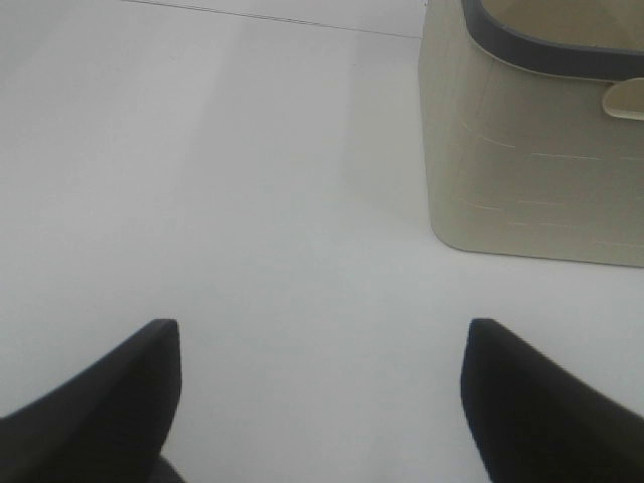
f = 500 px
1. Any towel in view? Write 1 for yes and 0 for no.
0
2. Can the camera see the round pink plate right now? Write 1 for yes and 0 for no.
0
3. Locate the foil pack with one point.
no foil pack in this image
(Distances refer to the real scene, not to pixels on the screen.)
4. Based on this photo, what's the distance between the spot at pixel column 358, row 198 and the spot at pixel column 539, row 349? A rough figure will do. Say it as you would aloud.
twenty centimetres
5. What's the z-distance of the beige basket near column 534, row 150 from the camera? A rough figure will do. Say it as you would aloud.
thirty-four centimetres
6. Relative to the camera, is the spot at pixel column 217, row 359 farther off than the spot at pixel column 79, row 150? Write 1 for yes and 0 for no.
0
